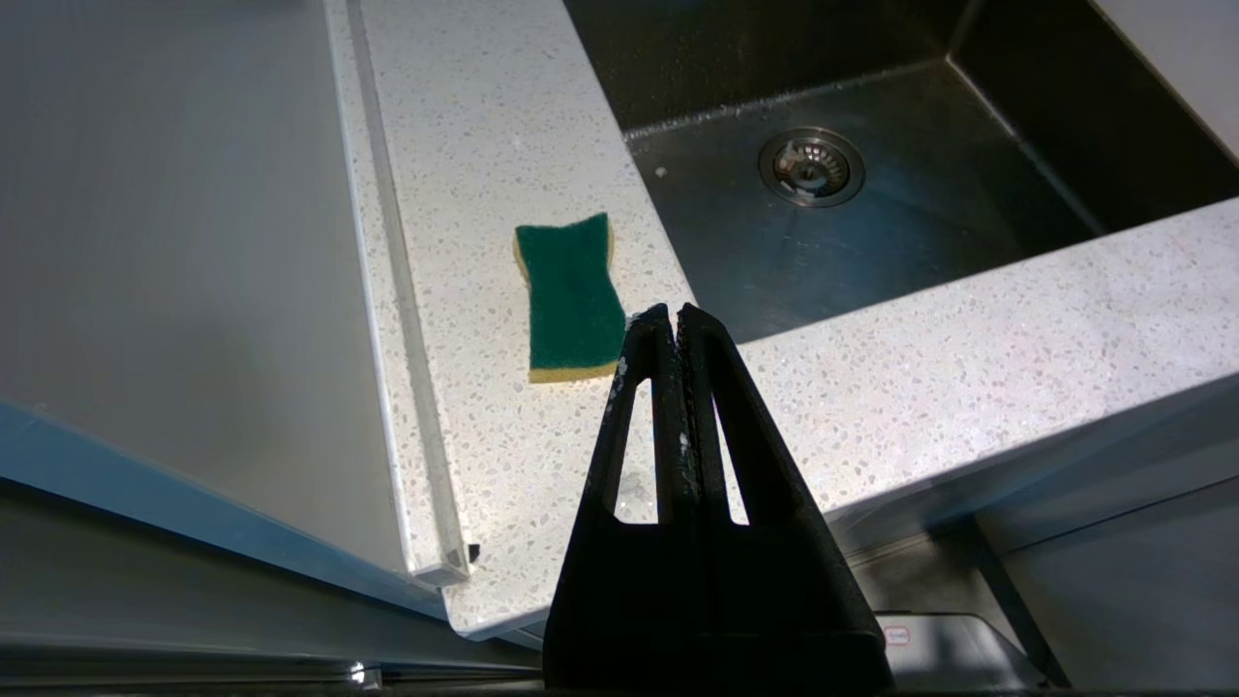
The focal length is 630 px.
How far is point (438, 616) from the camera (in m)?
0.308
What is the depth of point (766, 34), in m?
0.679
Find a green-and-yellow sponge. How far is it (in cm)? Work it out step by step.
Pixel: (572, 295)
Edges: (530, 303), (616, 293)
Size in the image = sqrt((616 - 530)**2 + (303 - 293)**2) = 87 px
Physical size ~ 5.0 cm
Depth = focal length * physical size / size in the image = 630 * 5.0 / 87 = 36.2 cm
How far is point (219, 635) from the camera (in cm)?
19.3
